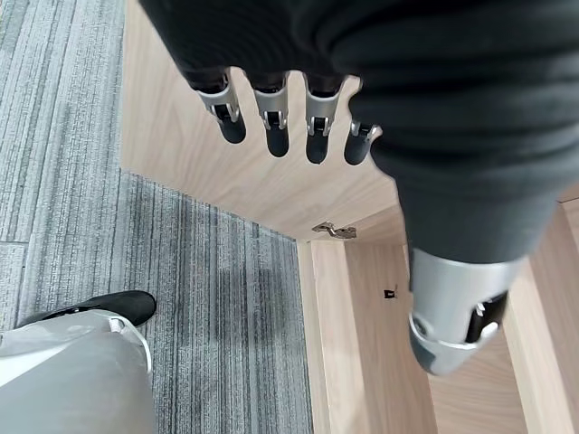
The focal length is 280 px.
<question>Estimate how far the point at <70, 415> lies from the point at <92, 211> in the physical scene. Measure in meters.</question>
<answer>0.511 m.</answer>
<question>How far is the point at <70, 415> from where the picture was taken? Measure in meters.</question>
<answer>0.105 m.</answer>
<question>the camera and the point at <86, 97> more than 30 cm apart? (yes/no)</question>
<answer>Yes.</answer>
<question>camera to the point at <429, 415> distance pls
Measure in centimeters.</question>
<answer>71.0 cm.</answer>
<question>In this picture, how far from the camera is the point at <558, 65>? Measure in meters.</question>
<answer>0.044 m.</answer>
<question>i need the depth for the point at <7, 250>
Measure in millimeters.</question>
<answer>442 mm.</answer>
